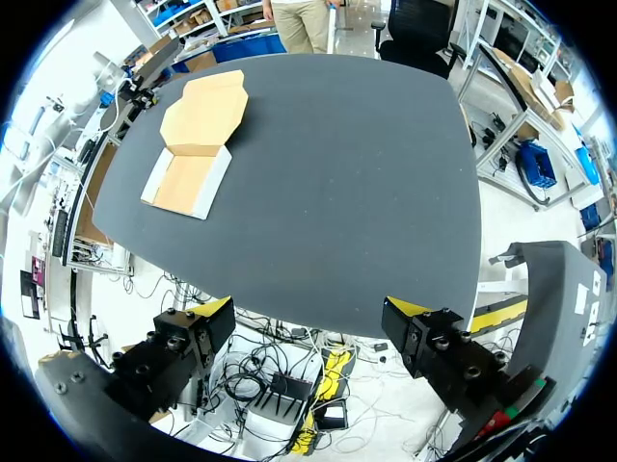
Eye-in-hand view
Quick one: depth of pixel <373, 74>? ~0.395 m
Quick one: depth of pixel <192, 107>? ~0.347 m
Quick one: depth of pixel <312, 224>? ~0.317 m
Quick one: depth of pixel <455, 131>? ~0.328 m
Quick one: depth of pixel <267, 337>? ~0.920 m
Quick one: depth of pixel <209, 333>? ~0.077 m
